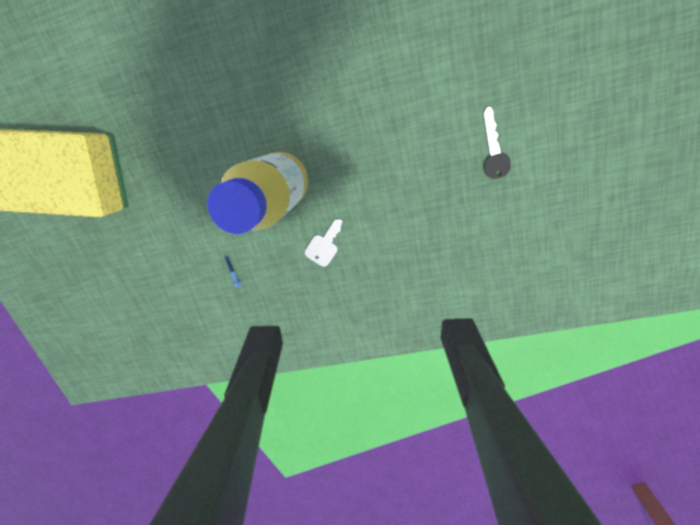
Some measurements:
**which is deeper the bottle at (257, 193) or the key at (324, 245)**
The key sits farther back.

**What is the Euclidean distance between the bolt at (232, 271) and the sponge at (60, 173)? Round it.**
About 15 centimeters, straight-line.

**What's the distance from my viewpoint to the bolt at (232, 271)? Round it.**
About 32 centimeters from the camera.

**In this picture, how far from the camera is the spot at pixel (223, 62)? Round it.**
I'd estimate 26 centimeters.

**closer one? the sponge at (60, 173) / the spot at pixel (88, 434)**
The sponge at (60, 173), it seems.

